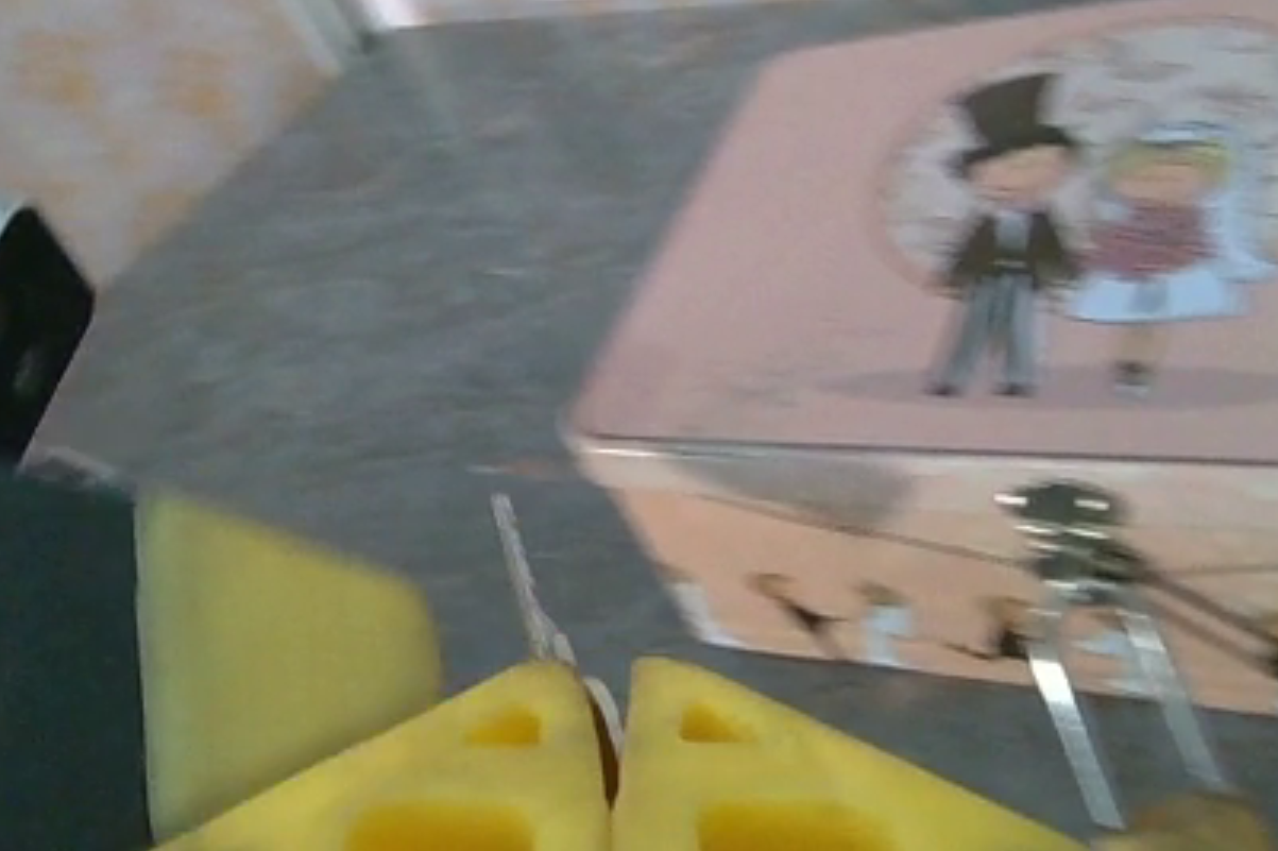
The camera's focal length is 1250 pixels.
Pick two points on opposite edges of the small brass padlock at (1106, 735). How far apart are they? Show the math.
Real size ≈ 3.0 cm
Edge pixels: (1064, 755), (1186, 699)
Size in pixels = √((1186 − 1064)² + (755 − 699)²) = 134 px
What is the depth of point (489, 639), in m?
0.385
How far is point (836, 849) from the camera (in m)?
0.073
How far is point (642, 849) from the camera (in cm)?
6.6
